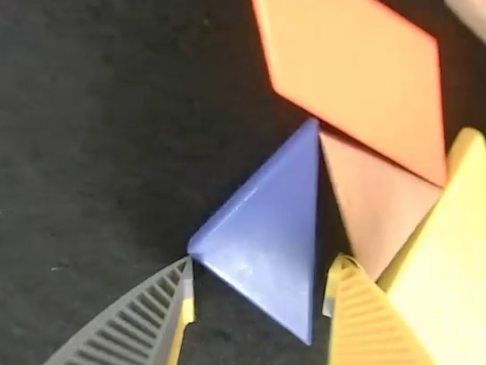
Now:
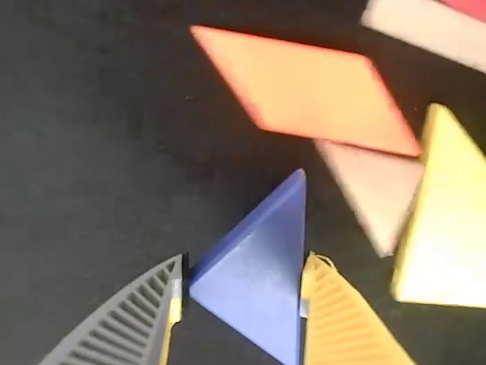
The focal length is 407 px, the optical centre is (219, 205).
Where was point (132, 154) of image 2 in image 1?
[34, 53]
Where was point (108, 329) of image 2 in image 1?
on the gripper
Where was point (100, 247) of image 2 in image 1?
out of view
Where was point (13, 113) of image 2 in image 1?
out of view
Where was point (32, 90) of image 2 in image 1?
out of view
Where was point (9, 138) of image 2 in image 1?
out of view
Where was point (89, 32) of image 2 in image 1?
out of view
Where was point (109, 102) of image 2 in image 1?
out of view
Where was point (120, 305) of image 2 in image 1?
on the gripper
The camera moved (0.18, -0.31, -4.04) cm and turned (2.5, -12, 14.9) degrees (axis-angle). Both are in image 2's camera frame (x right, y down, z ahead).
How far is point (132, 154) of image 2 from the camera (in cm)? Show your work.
Same point in image 1: (34, 53)
Lens distortion: small
With the camera's turn undone = (34, 53) rotated by (-2.5, 12, -14.9) degrees = (103, 121)
Disparity in y = 121 − 154 = -33 px
Pixels from centre = 121 − 205 = -84 px
Depth = (focal length × move down − pixels from centre × move ahead) / disparity = (407 × (-0.31) − (-84) × (-4.04)) / (-33) = (-126.17 − 339.36) / (-33) = -465.53 / (-33) = 14.1 cm
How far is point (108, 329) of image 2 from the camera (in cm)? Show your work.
Same point in image 1: it moves with the camera, so can't triangulate
Estimated depth ≈ 9.5 cm
